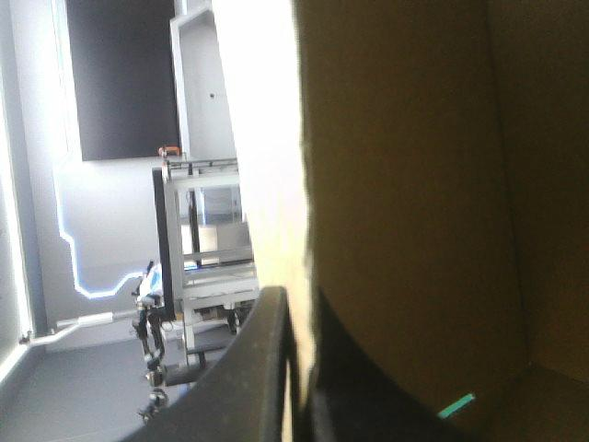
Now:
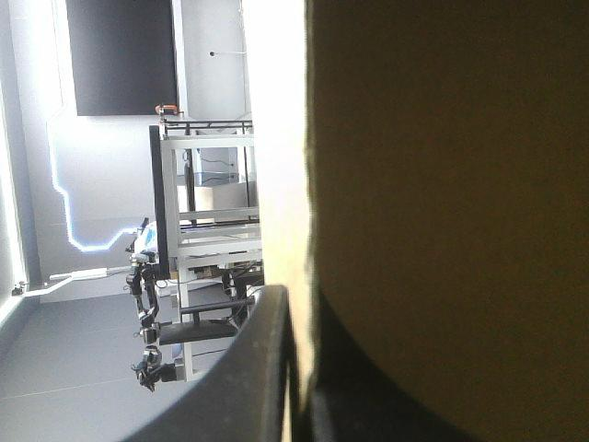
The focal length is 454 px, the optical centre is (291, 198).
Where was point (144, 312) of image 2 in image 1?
[149, 355]
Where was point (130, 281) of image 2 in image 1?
[136, 325]
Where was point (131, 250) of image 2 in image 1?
[136, 293]
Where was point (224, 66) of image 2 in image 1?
[223, 107]
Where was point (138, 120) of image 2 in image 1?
[142, 163]
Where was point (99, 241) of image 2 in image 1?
[106, 287]
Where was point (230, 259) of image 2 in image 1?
[236, 298]
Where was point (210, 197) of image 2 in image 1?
[214, 237]
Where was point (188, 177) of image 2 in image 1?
[191, 218]
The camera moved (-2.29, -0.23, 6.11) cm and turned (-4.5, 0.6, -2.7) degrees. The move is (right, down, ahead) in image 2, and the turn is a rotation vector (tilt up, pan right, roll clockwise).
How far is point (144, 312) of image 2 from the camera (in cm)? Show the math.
Match in image 1: (149, 355)
Lens distortion: small
Without the rotation = (149, 355) rotated by (4.5, -0.6, 2.7) degrees = (141, 310)
Shift in x = 141 - 144 = -3 px, too small to triangulate
Estimated depth ≈ 292.4 cm
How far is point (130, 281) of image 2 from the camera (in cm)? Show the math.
Match in image 1: (136, 325)
Lens distortion: small
Without the rotation = (136, 325) rotated by (4.5, -0.6, 2.7) degrees = (129, 280)
Shift in x = 129 - 130 = -1 px, too small to triangulate
Estimated depth ≈ 281.3 cm
